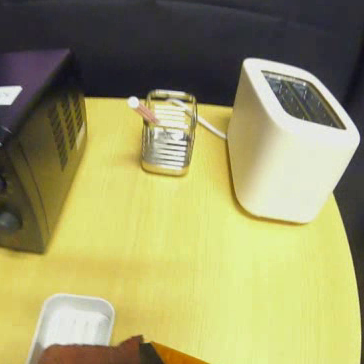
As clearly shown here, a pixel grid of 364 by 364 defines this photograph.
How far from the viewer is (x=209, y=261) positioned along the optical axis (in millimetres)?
382

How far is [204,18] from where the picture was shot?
2.097 ft

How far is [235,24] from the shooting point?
653 millimetres

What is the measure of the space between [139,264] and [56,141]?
19.0cm

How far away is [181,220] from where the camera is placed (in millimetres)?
425

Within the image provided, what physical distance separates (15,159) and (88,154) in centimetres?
25.3

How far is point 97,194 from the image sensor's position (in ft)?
1.45

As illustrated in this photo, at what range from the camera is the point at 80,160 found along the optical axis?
460 mm

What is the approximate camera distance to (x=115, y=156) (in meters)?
0.51

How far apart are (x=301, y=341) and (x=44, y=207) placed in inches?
13.41

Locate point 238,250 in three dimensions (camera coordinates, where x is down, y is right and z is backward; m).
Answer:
(0.093, 0.074, -0.400)

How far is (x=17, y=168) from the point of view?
26.1 centimetres

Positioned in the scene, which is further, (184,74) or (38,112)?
(184,74)

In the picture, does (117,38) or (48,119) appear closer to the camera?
(48,119)

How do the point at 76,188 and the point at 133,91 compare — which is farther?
the point at 133,91

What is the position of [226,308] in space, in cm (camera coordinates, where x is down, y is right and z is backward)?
(15.3, 5.9, -33.7)
